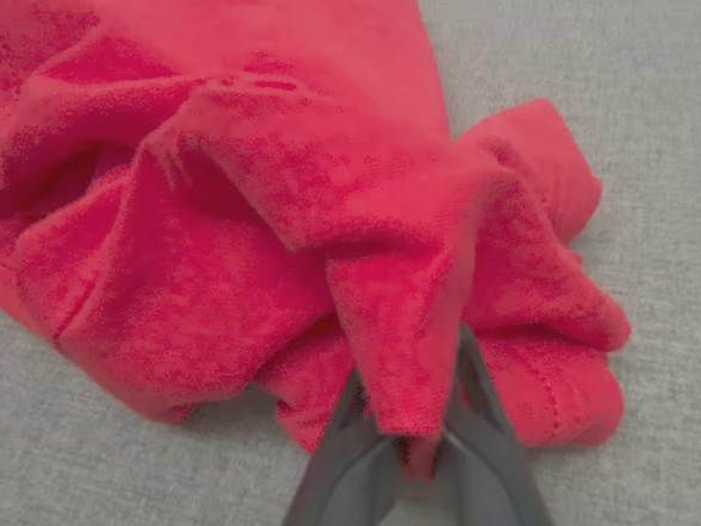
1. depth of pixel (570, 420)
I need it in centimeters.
10.0 centimeters
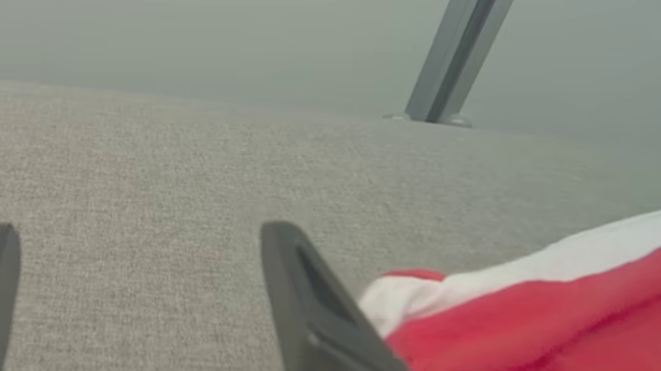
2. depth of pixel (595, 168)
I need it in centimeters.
38.4 centimeters
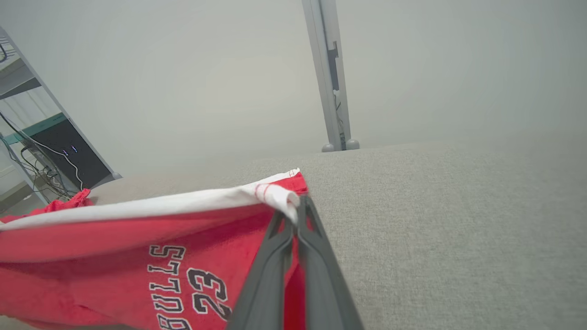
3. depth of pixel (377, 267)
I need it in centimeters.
19.7 centimeters
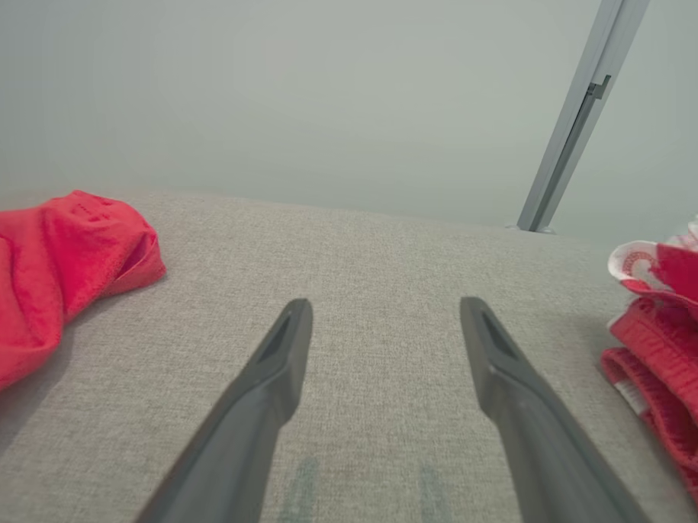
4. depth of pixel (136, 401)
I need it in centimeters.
16.6 centimeters
